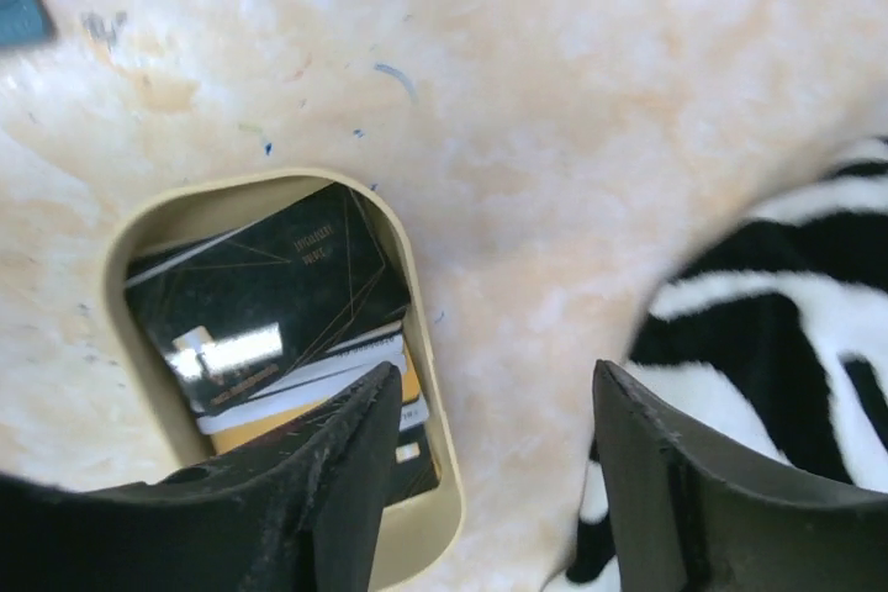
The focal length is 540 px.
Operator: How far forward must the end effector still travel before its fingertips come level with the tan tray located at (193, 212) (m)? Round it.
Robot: Looking down the gripper's axis, the fingertips are behind the tan tray located at (193, 212) by 0.07 m.
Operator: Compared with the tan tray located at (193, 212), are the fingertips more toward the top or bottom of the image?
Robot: The fingertips are closer to the bottom edge than the tan tray located at (193, 212).
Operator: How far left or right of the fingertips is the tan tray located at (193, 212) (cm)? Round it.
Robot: Centering the tool tip on the tan tray located at (193, 212) calls for a sideways translation of 11 cm to the left.
